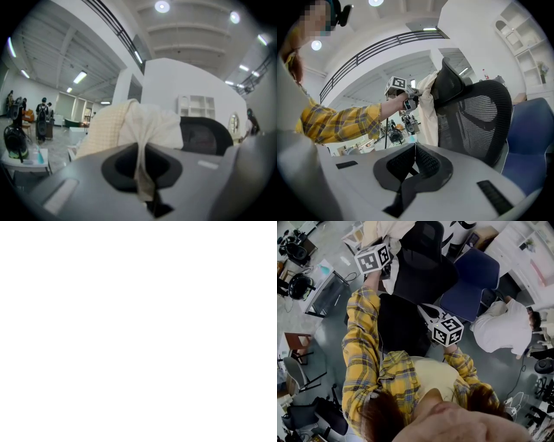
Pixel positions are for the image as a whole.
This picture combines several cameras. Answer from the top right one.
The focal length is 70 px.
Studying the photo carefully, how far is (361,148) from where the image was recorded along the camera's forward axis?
2.946 m

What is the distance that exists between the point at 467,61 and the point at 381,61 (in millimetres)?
3873

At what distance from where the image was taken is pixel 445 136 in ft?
0.905

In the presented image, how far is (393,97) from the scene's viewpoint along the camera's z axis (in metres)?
0.295

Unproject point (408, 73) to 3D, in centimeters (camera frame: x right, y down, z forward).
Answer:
(-34.6, -151.8, 240.0)

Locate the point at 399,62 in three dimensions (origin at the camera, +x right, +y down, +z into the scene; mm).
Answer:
(-435, -1256, 1434)

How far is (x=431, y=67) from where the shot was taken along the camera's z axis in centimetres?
251.8

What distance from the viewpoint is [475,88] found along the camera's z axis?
0.141m

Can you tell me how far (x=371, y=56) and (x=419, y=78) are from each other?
2.436 m

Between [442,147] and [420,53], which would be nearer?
[442,147]

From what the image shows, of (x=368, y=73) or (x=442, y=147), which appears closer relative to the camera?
(x=442, y=147)

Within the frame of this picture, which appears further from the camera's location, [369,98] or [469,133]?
[369,98]

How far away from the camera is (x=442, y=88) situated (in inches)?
9.91

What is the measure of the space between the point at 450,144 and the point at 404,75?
2.846 meters

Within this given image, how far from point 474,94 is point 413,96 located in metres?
0.213

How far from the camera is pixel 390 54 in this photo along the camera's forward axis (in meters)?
1.272

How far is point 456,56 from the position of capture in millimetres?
1984
